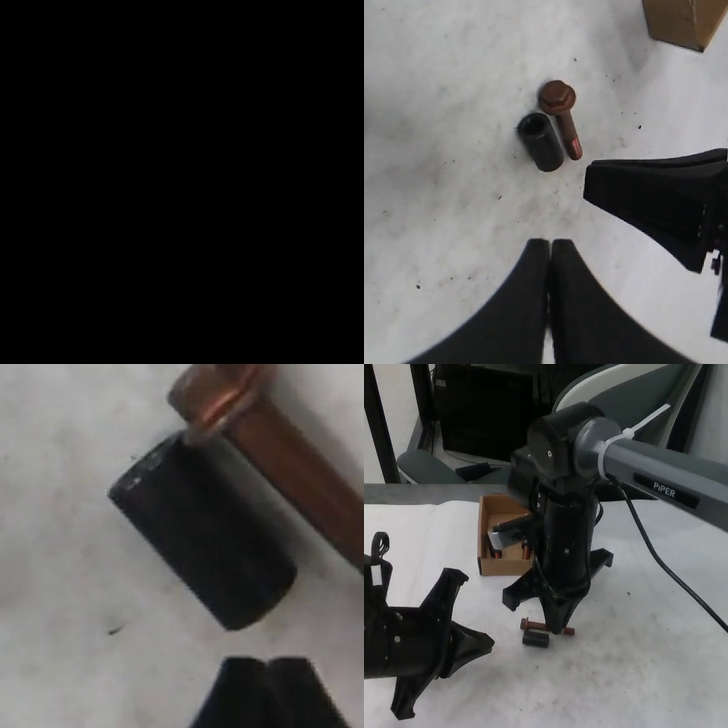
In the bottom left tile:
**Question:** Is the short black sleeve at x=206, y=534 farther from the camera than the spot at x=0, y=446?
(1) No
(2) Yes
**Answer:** 1

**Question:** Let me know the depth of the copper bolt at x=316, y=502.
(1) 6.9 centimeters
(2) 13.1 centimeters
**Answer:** 2

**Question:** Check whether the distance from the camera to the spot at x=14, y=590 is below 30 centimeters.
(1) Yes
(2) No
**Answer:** 1

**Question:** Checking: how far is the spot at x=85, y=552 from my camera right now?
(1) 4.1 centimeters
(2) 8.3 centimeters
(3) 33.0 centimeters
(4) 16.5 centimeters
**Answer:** 4

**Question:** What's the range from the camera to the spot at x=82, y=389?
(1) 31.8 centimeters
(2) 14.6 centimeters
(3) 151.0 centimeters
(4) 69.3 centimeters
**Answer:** 2

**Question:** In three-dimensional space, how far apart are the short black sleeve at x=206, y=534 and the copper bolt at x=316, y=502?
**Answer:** 2.0 centimeters.

